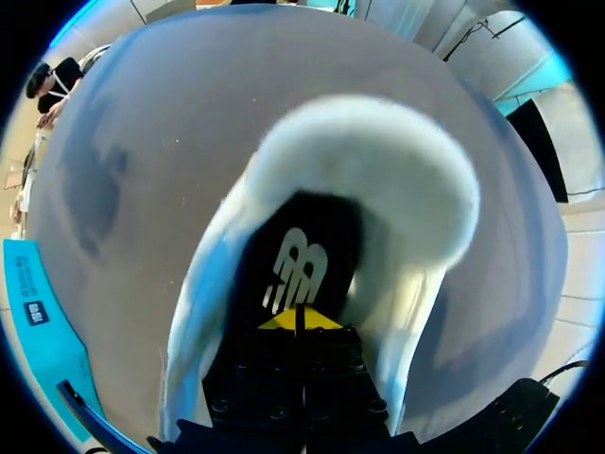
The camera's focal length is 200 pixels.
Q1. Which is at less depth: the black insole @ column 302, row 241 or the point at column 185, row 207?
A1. the black insole @ column 302, row 241

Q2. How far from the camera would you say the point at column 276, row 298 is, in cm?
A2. 10.4 cm

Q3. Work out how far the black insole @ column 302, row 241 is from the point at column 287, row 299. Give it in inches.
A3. 1.3 in

